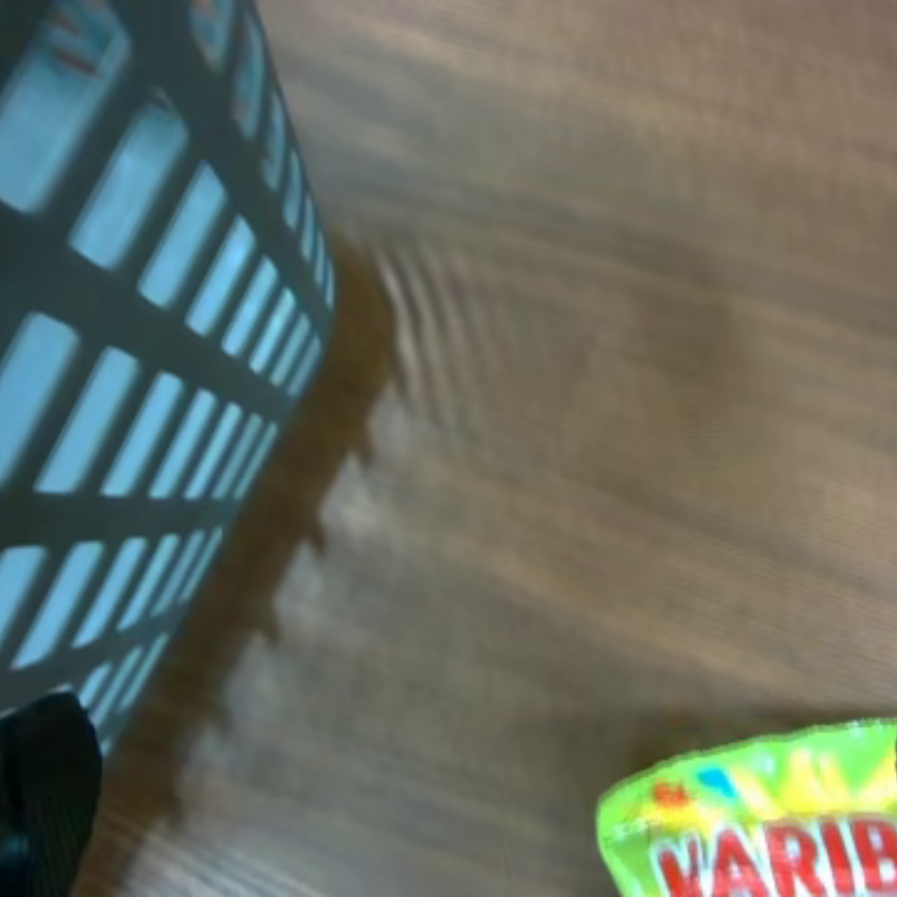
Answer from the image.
Which side would I find the grey slotted basket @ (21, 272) on relative to my fingers, left or right?
1) left
2) right
Answer: 1
Determine if the end effector, advanced 20 mm along its pointing direction, would still be short of the grey slotted basket.
1) No
2) Yes
Answer: 2
